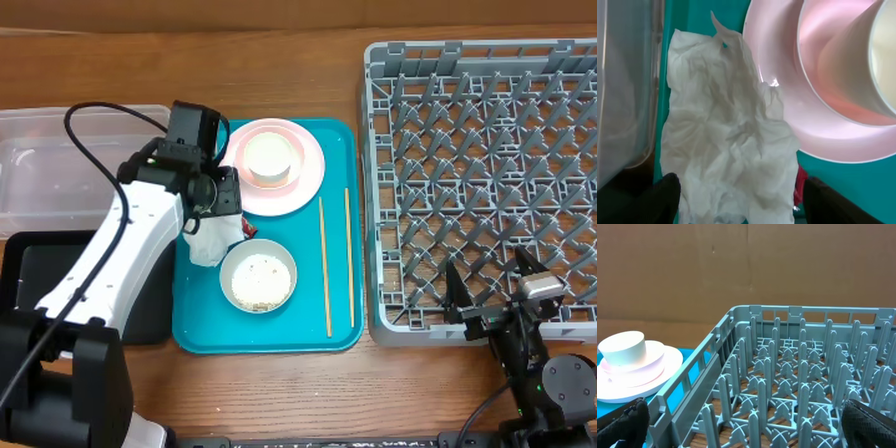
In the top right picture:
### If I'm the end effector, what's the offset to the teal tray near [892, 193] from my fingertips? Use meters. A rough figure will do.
right by 0.15, down by 0.09, forward by 0.07

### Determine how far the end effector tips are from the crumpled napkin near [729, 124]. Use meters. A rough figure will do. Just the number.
0.05

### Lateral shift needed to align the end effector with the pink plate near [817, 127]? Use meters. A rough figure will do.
right by 0.07

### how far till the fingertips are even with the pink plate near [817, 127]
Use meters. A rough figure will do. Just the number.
0.09

